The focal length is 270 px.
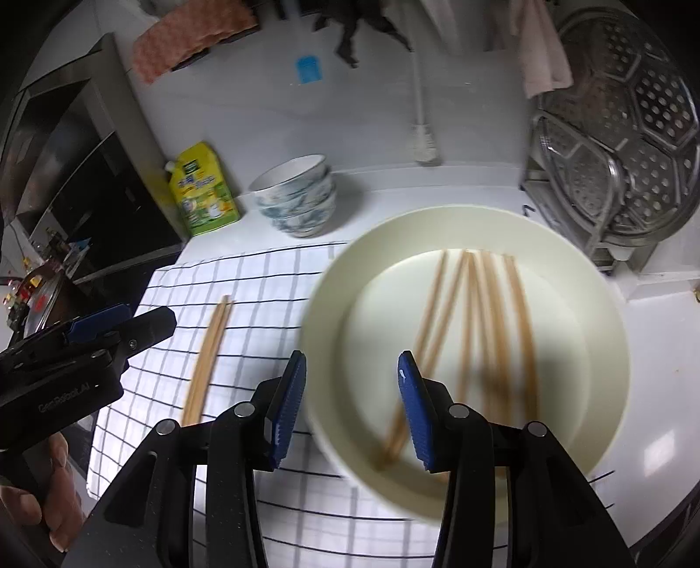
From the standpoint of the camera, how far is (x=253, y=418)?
2.86 inches

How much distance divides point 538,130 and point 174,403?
64.7cm

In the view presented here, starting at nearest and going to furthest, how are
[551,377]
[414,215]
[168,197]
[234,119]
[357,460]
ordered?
[357,460], [551,377], [414,215], [234,119], [168,197]

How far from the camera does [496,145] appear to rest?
0.354 meters

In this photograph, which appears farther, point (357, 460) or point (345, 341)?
point (345, 341)

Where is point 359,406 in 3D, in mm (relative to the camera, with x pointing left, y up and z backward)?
(-7, -92, -215)

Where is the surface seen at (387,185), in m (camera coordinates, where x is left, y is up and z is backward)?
(-0.063, 0.195, -0.437)

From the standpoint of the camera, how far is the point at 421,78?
0.933 feet

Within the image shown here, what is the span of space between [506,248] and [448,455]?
272mm

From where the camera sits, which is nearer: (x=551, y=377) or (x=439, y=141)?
(x=551, y=377)

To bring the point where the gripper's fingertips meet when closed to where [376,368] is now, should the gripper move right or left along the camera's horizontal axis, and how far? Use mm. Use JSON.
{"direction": "right", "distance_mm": 22}

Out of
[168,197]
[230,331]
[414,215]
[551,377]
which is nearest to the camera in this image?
[551,377]

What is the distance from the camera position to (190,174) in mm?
413

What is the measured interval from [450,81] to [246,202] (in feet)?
1.388

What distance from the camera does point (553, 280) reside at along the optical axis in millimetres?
236

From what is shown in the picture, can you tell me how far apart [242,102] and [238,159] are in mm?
114

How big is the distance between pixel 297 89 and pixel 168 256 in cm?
41.5

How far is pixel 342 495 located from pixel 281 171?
43.1 centimetres

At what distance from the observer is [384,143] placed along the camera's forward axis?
383mm

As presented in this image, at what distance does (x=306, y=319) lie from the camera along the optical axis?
20.9 cm

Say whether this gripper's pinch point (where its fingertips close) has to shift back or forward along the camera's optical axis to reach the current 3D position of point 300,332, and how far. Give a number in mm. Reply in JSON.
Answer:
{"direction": "forward", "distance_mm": 70}

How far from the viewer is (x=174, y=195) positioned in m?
0.432

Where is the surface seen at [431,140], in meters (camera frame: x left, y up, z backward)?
(-0.125, 0.246, -0.357)

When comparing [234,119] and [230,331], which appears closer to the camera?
[230,331]

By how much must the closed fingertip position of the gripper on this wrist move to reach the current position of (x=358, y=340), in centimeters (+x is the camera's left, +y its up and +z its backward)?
(-0.6, -0.4, -12.4)

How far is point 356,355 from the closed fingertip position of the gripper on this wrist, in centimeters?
11.6

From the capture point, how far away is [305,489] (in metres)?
0.196
